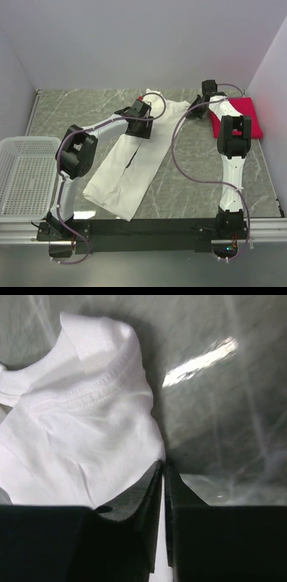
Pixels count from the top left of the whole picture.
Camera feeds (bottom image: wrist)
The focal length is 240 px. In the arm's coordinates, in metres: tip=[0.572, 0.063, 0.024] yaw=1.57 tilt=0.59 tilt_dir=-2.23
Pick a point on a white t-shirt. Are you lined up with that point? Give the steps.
White t-shirt: at (90, 427)
Going straight down, the gripper lands at: (165, 463)
Offset right in the image ≈ -0.042 m
Offset up in the image ≈ 0.025 m
Image right, in the arm's axes = (cos(yaw), sin(yaw)) = (cos(1.57), sin(1.57)) = (0.001, 1.000)
Image up, in the arm's axes = (-sin(yaw), cos(yaw)) = (-1.000, 0.001)
Move = offset right × image right + offset up × image up = -0.042 × (0.001, 1.000) + 0.025 × (-1.000, 0.001) = (-0.025, -0.042) m
Goal = tip + move = (0.572, 0.063) + (-0.025, -0.042) = (0.547, 0.021) m
Distance to move = √((-0.025)² + (-0.042)²) = 0.049 m
Lined up (within 0.02 m)? 0.049 ≥ 0.02, so no
